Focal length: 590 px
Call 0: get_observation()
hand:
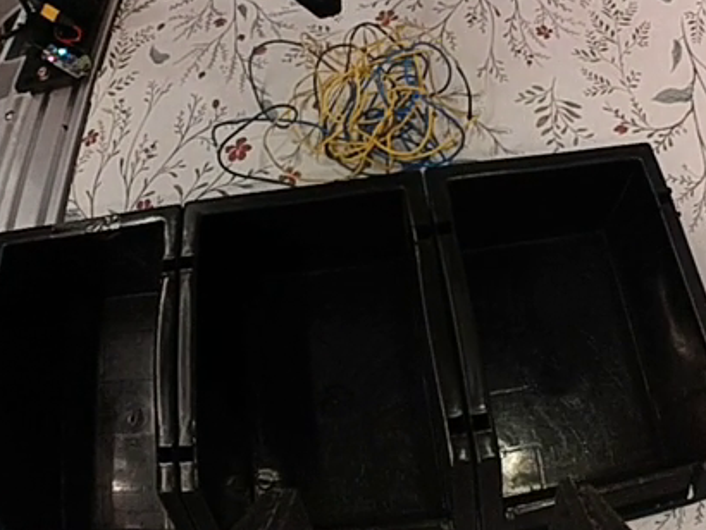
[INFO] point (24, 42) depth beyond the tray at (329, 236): 7.0 inches
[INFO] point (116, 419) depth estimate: 12.6 inches
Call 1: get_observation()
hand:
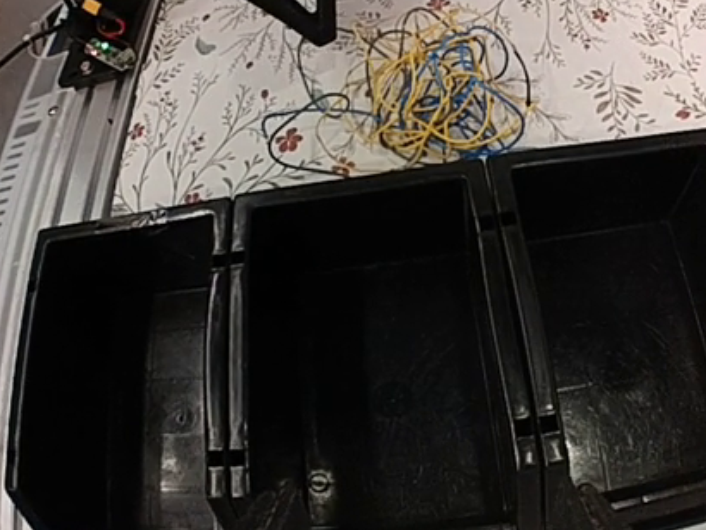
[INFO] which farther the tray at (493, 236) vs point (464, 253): Point (464, 253)
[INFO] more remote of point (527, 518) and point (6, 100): Point (6, 100)
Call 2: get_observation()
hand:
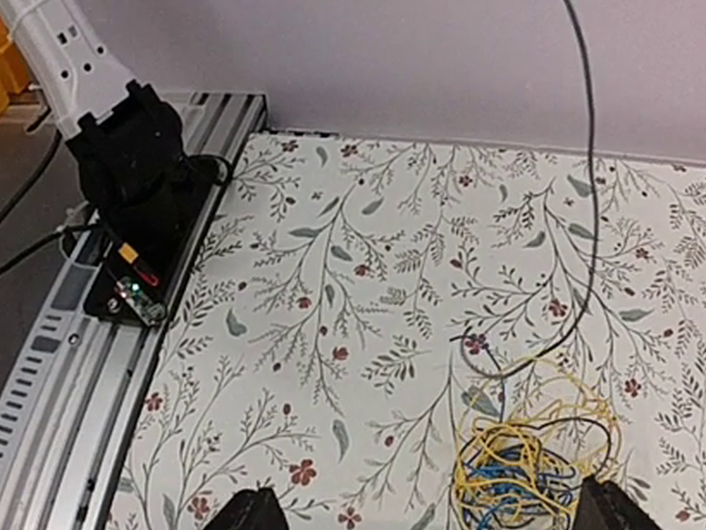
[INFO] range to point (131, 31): 24.6 inches
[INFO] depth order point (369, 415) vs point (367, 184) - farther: Point (367, 184)
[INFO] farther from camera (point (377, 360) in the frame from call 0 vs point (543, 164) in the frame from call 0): Point (377, 360) in the frame from call 0
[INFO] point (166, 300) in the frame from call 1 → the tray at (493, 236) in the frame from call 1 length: 8.1 inches
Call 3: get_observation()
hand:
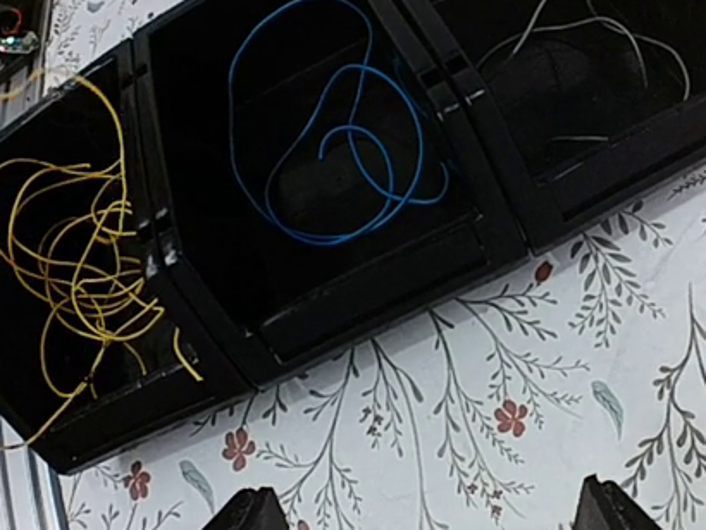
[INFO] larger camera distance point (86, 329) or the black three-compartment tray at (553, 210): Point (86, 329)
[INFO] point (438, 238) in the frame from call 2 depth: 20.2 inches
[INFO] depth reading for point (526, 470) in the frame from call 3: 8.4 inches
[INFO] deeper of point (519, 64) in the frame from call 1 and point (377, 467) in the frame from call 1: Point (519, 64) in the frame from call 1
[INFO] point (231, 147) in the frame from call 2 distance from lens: 24.0 inches
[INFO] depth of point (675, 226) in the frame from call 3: 8.7 inches
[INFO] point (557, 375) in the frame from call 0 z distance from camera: 11.8 inches
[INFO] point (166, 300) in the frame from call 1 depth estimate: 13.7 inches
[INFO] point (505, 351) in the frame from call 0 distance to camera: 12.2 inches
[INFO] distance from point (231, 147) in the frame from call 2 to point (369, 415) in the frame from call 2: 13.2 inches
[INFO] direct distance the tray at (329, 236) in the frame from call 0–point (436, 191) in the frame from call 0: 2.6 inches
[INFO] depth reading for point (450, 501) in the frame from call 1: 10.6 inches
